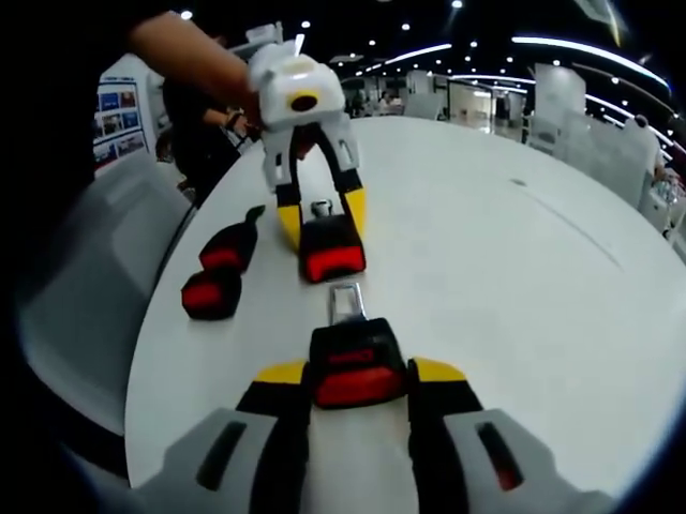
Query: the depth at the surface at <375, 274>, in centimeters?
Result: Approx. 18.8 centimeters.
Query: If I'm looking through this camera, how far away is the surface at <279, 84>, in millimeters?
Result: Approx. 129 millimeters.
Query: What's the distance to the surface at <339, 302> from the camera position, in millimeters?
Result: Approx. 162 millimeters.
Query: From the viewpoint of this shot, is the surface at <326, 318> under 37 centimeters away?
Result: Yes.
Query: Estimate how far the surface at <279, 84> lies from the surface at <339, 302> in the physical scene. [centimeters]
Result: Approx. 17.8 centimeters.
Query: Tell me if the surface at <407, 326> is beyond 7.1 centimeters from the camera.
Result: Yes.
